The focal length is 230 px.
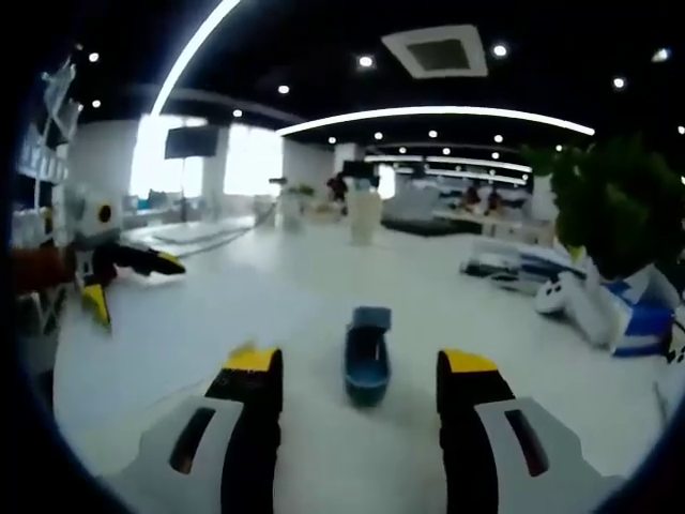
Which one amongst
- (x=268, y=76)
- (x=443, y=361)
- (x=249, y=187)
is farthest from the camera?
(x=249, y=187)

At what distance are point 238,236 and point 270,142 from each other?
16.938 feet

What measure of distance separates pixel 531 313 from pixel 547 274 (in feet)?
0.543

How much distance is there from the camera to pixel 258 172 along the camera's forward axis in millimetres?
4652

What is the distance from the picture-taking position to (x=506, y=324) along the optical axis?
196mm

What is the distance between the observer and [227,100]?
304.3 cm

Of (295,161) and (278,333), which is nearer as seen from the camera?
(278,333)

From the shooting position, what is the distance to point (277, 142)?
4912 millimetres

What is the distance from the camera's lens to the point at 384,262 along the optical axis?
0.413 metres

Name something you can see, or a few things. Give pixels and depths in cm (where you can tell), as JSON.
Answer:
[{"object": "white table", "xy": [277, 295], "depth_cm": 25.0}, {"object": "plant", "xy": [614, 202]}, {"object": "small blue punch", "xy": [366, 362], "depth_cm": 12.6}]

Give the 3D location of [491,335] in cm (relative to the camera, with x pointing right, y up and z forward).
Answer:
(13.1, -8.3, 18.0)

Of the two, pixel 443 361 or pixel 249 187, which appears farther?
pixel 249 187

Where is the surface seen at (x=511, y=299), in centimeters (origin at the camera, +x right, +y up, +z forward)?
(21.7, -6.9, 26.0)

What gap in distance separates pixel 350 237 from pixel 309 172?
544.4cm

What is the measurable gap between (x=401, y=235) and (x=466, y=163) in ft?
17.729

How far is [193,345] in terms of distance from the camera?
0.137 meters

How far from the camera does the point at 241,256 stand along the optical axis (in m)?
0.390

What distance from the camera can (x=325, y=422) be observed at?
9.7 cm
